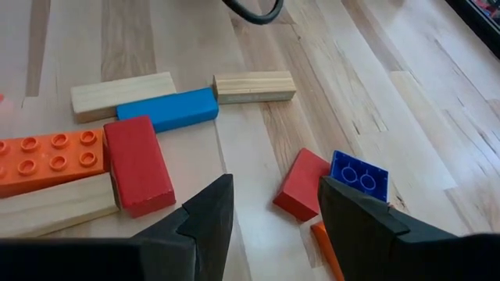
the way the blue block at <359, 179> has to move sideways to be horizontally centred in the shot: left.
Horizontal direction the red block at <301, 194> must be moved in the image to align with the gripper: left.
